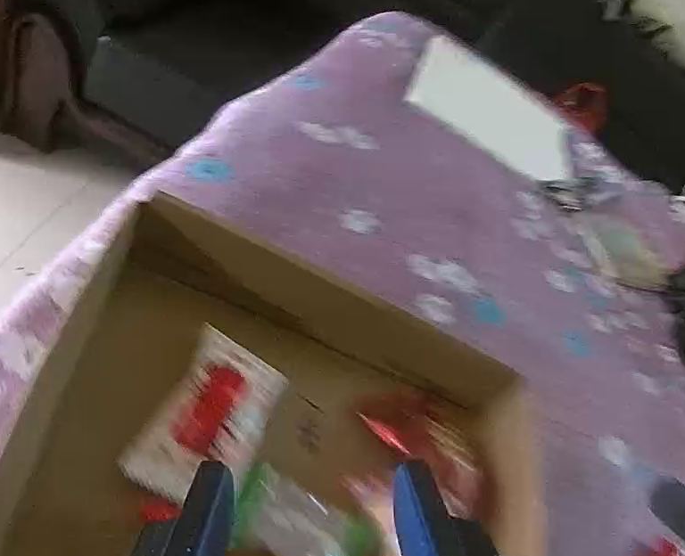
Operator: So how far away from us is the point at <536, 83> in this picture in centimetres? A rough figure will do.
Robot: It's about 132 cm away.
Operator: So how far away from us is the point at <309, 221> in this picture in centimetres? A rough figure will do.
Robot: It's about 30 cm away.
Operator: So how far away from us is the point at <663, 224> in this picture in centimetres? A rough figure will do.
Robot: It's about 62 cm away.
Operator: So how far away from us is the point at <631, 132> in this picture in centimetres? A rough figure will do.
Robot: It's about 135 cm away.
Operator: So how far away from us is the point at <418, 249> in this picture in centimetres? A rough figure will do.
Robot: It's about 34 cm away.
